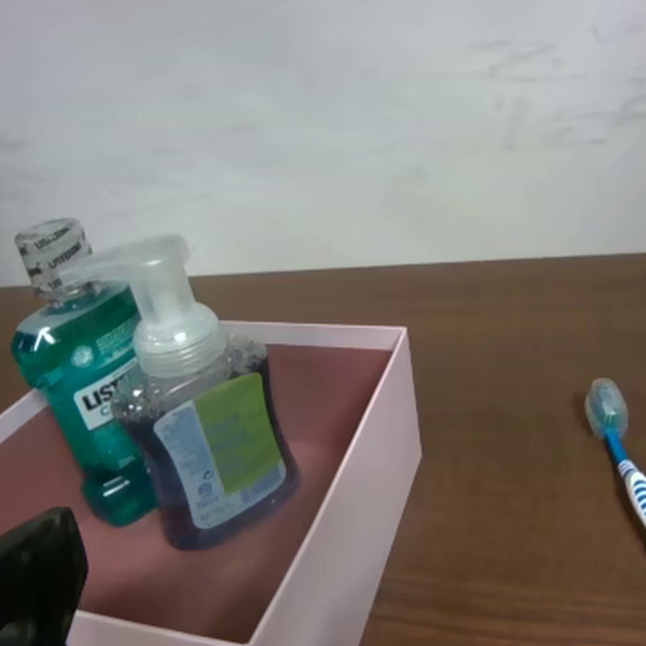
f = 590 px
Scanning the photo from the right edge inward, does the toothbrush at (605,399) show up earlier than the bottle at (73,353)?
yes
If a sideways scanning beam hits the toothbrush at (605,399) after the bottle at (73,353), is it travelling toward the left or right?
right
